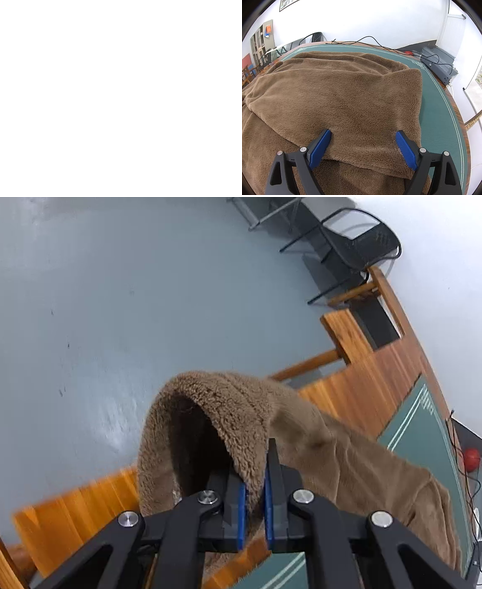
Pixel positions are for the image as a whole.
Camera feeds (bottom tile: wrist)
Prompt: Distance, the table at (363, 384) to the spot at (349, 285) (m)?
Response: Best guess: 1.92 metres.

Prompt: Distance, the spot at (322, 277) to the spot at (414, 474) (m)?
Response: Best guess: 2.06 metres.

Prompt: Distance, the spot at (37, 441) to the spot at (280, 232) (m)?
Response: Best guess: 2.34 metres.

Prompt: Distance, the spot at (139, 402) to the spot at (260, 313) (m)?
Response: Best guess: 0.89 metres.

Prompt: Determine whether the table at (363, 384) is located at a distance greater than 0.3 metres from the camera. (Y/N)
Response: Y

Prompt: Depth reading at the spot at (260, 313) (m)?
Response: That's 1.48 metres.

